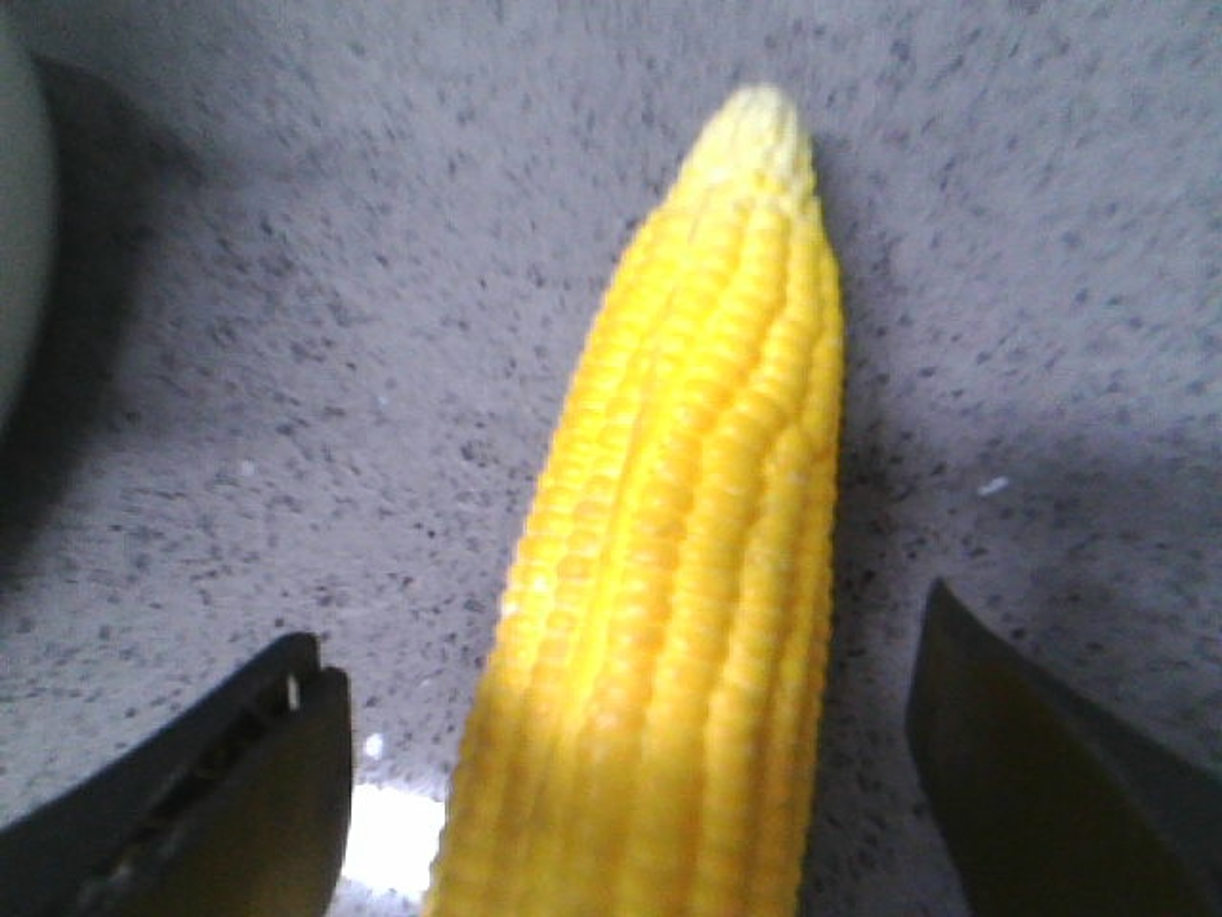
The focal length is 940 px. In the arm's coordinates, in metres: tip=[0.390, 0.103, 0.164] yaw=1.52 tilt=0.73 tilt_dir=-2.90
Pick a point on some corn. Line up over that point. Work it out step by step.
Corn: pixel (688, 537)
Going straight down, the gripper lands at: (643, 698)
Gap right in the image ≈ 0.007 m
Gap up in the image ≈ 0.021 m
Image right, in the arm's axes = (cos(yaw), sin(yaw)) = (cos(1.52), sin(1.52)) = (0.051, 0.999)
Image up, in the arm's axes = (-sin(yaw), cos(yaw)) = (-0.999, 0.051)
Move = gap right × image right + gap up × image up = 0.007 × (0.051, 0.999) + 0.021 × (-0.999, 0.051) = (-0.021, 0.008) m
New position = tip + move = (0.390, 0.103) + (-0.021, 0.008) = (0.369, 0.111) m
Length of the move = √((-0.021)² + 0.008²) = 0.022 m
Already lined up (within 0.02 m)? 0.022 ≥ 0.02, so no
